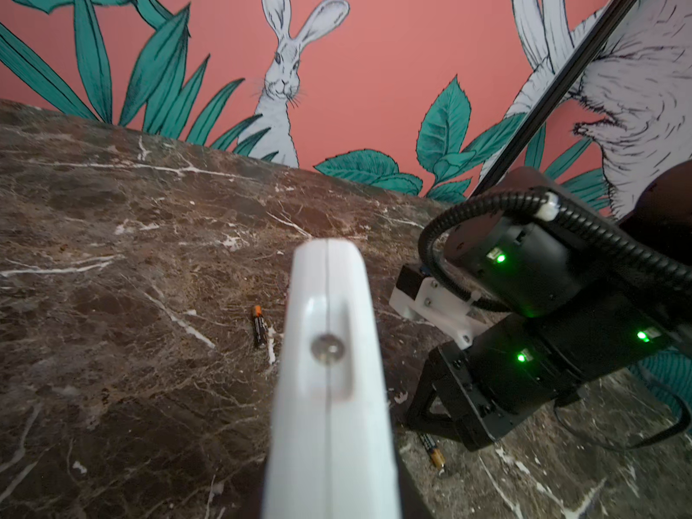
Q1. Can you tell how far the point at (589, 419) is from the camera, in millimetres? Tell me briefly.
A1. In this image, the depth of the point at (589, 419) is roughly 432 millimetres.

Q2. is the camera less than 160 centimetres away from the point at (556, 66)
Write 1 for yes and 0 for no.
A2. 1

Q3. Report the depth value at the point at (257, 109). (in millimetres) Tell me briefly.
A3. Seen from the camera, the point at (257, 109) lies at a depth of 540 millimetres.

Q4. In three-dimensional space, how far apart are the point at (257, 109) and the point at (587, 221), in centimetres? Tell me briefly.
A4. Going straight from the point at (257, 109) to the point at (587, 221) covers 54.6 centimetres.

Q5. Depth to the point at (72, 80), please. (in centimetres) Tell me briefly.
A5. The point at (72, 80) has a depth from the camera of 40.8 centimetres.

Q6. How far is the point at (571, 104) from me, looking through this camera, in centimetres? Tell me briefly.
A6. Looking through the camera, the point at (571, 104) is about 75.3 centimetres away.

